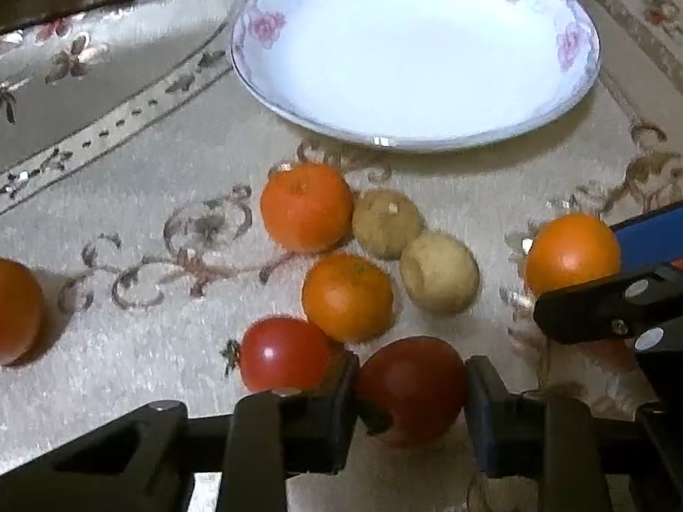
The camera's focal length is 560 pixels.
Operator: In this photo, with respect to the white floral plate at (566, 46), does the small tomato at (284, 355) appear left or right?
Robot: left
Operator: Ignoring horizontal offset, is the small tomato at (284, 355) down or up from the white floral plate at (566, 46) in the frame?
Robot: down
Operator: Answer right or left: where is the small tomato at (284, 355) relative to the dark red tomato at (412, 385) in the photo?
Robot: left
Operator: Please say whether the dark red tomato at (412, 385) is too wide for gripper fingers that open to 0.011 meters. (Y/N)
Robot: Y.
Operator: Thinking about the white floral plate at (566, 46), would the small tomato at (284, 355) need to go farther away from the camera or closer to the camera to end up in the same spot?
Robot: farther
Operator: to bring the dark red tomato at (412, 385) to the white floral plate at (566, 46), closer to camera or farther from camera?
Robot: farther
